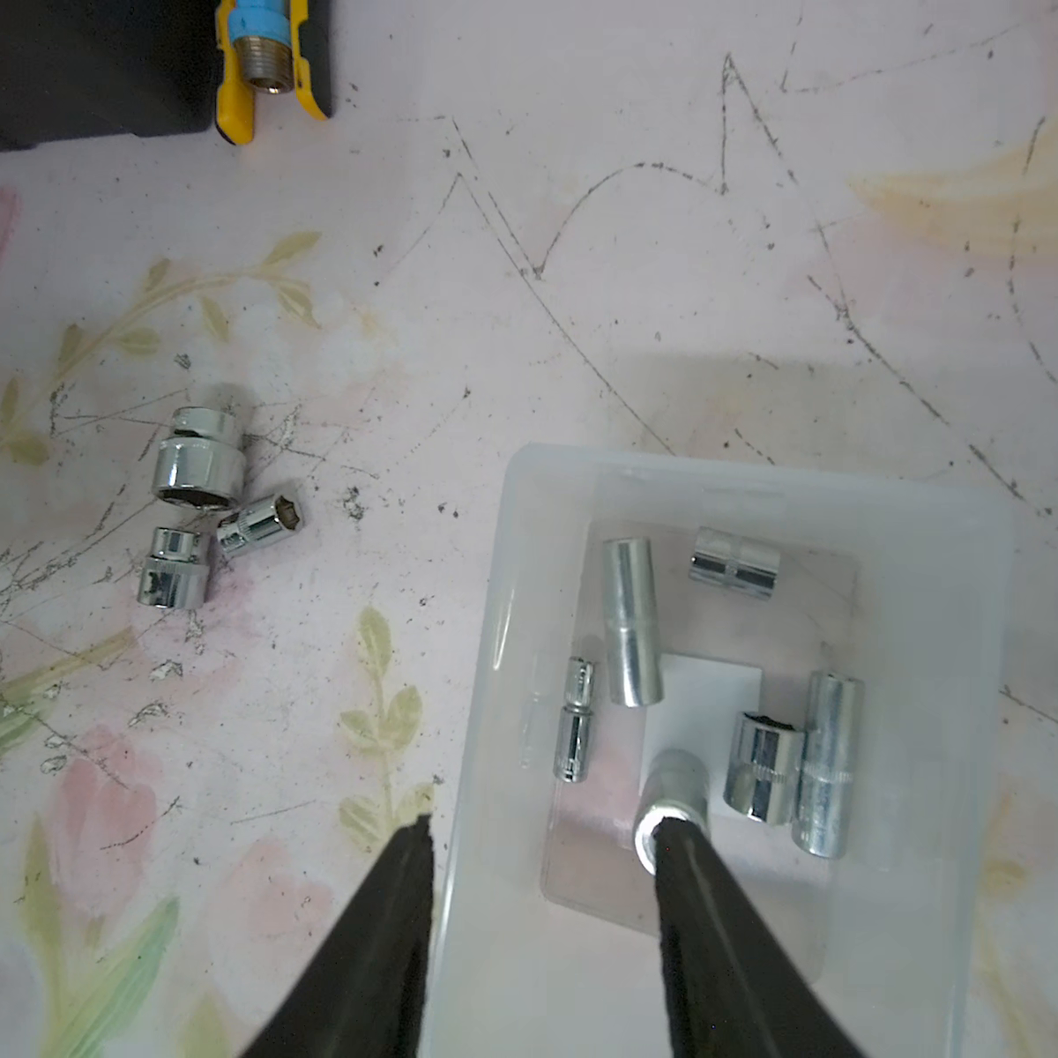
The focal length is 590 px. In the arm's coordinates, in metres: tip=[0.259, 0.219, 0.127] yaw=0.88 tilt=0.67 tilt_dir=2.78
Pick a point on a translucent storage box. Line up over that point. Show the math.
Translucent storage box: at (538, 997)
Going straight down, the gripper lands at: (624, 730)
Offset right in the image ~ -0.032 m
Offset up in the image ~ -0.085 m
Image right, in the arm's axes = (cos(yaw), sin(yaw)) = (cos(0.88), sin(0.88)) = (0.637, 0.771)
Image up, in the arm's axes = (-sin(yaw), cos(yaw)) = (-0.771, 0.637)
Move = offset right * image right + offset up * image up = -0.032 * (0.637, 0.771) + (-0.085) * (-0.771, 0.637) = (0.045, -0.079) m
New position = tip + move = (0.259, 0.219) + (0.045, -0.079) = (0.304, 0.140) m
Distance to move = sqrt(0.045**2 + (-0.079)**2) = 0.091 m
Lined up before moving (within 0.02 m)? 0.091 >= 0.02, so no
